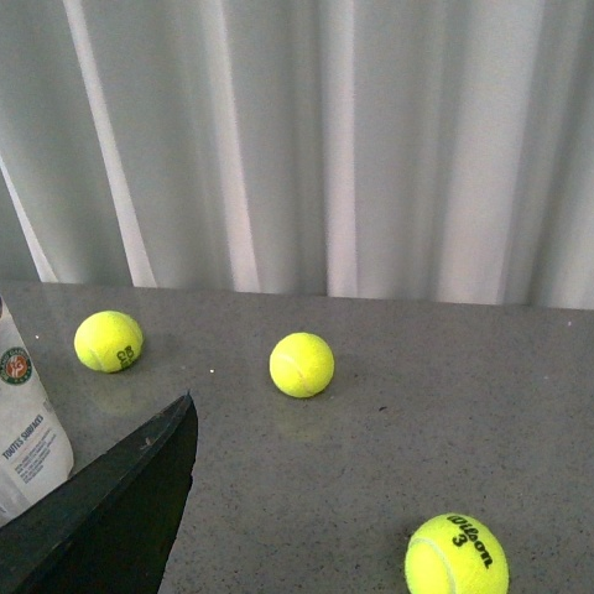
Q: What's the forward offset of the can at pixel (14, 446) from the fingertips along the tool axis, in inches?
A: Still 7.3 in.
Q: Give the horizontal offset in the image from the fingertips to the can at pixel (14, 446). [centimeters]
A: It comes to 26.2 cm to the left.
